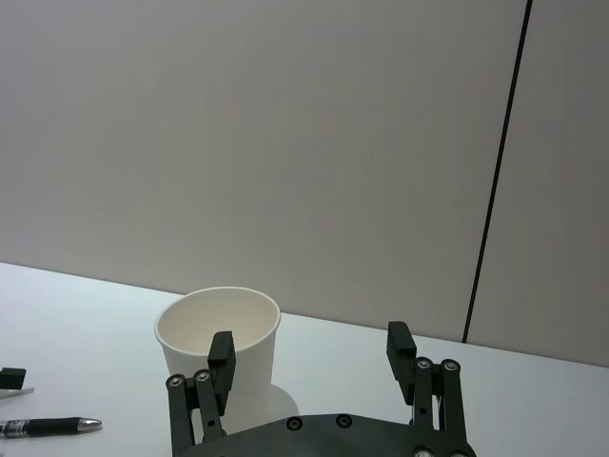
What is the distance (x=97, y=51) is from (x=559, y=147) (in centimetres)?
50.5

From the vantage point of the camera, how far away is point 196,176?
45.7 centimetres

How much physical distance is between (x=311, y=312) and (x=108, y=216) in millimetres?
308

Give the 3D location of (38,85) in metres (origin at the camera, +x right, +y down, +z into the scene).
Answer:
(-0.336, -0.183, 0.473)

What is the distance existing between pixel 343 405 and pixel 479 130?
289mm

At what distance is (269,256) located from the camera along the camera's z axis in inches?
18.40

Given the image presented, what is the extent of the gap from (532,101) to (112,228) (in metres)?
0.519

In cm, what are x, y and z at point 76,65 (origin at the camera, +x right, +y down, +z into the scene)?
(-27.3, -19.8, 44.9)

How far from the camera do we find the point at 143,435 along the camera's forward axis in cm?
30.5

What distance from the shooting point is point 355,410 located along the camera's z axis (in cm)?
33.6

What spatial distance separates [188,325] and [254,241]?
185mm

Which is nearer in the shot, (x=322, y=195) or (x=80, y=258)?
(x=322, y=195)

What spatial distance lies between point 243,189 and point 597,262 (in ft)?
1.242

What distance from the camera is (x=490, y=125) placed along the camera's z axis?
0.354m

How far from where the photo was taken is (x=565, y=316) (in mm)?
393

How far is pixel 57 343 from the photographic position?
16.08 inches

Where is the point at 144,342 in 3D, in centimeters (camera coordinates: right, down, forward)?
(-17.6, 12.6, 41.5)

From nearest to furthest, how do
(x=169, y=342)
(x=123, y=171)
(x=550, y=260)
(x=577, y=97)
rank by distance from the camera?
(x=169, y=342), (x=577, y=97), (x=550, y=260), (x=123, y=171)

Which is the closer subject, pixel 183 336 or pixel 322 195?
pixel 183 336

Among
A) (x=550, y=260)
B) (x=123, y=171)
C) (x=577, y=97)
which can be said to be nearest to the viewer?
(x=577, y=97)

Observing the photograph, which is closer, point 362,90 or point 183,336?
point 183,336

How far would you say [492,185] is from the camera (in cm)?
37.2

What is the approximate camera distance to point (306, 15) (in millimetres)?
365
